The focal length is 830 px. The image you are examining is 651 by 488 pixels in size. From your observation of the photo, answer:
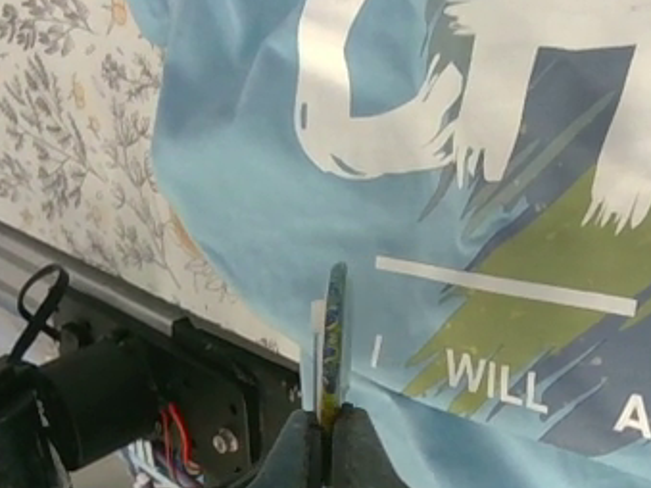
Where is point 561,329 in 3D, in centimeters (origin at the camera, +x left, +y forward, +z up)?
(-7.2, 25.1, -2.6)

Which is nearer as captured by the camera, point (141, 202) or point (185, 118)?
point (185, 118)

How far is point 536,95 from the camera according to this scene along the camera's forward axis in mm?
247

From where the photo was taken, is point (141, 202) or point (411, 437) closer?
point (411, 437)

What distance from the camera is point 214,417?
438 millimetres

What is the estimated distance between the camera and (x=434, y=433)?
0.966 ft

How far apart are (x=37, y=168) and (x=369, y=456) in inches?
17.94

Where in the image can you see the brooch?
(335, 327)

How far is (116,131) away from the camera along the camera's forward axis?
44.6cm

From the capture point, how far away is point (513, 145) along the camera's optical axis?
256mm

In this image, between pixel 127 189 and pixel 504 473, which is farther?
pixel 127 189

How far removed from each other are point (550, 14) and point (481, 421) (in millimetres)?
128

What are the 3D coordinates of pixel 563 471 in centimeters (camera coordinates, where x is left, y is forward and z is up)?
(-8.0, 27.0, -7.6)

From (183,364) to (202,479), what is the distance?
0.076m

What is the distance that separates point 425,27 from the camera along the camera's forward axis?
265mm

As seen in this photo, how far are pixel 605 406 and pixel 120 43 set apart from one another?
0.295 meters

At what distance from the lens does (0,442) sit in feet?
1.255

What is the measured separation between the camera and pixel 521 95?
0.250 meters
